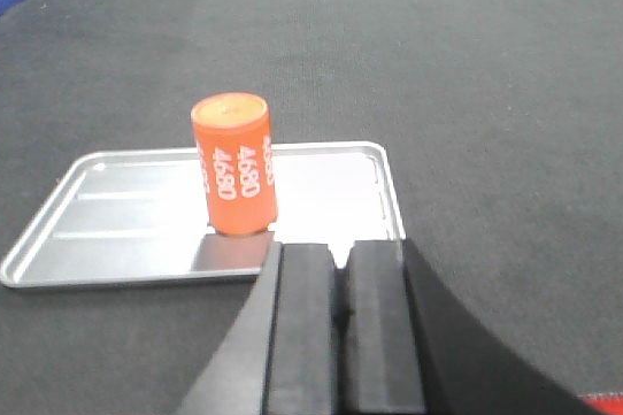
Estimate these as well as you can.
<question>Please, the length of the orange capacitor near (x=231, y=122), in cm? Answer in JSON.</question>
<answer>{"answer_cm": 9.1}</answer>
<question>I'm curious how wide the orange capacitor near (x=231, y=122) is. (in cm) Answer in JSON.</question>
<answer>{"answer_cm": 4.2}</answer>
